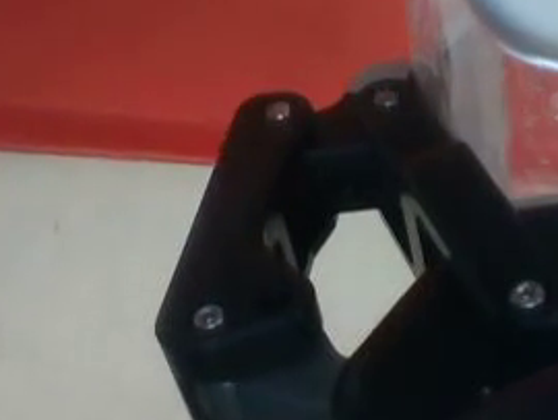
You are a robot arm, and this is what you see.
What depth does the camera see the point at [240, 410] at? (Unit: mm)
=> 160 mm
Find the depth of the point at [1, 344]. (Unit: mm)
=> 459 mm
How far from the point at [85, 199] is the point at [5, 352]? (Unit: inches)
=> 2.6 in
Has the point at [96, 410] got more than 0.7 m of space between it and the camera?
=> No
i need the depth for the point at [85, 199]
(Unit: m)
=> 0.441 m
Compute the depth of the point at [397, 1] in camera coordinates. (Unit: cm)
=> 44.0 cm
